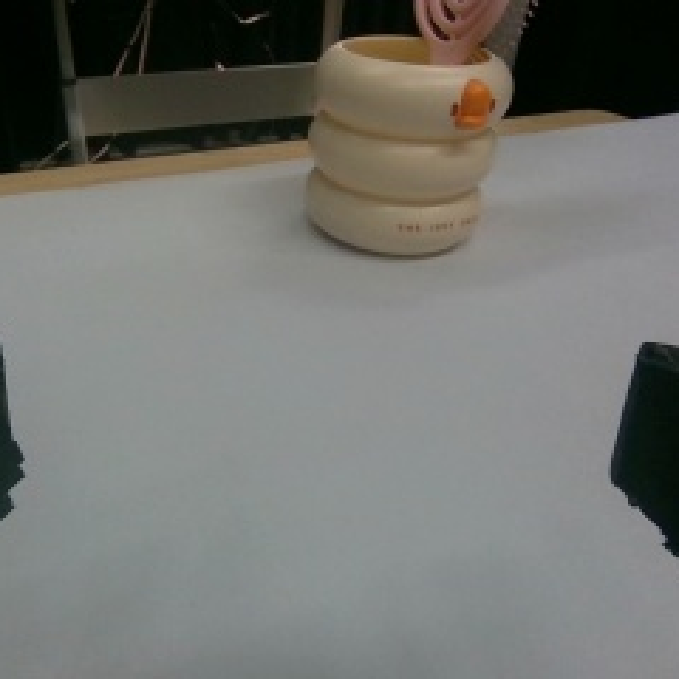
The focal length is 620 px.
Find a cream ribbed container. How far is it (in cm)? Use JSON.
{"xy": [403, 137], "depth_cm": 30.1}
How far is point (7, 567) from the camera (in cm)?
17.8
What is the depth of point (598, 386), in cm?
25.4
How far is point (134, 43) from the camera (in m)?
1.72
